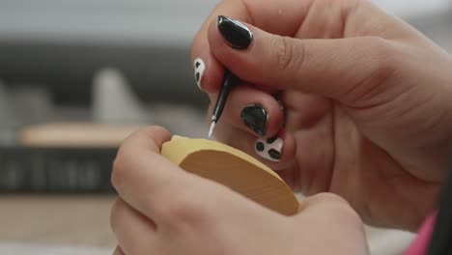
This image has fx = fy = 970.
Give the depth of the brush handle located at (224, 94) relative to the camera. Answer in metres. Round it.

~0.34 m

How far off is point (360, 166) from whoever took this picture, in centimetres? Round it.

~38 cm

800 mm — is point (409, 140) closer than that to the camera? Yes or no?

Yes

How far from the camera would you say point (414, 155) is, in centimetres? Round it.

~36 cm

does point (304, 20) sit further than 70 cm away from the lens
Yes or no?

No

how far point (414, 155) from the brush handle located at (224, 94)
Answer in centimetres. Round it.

~8 cm

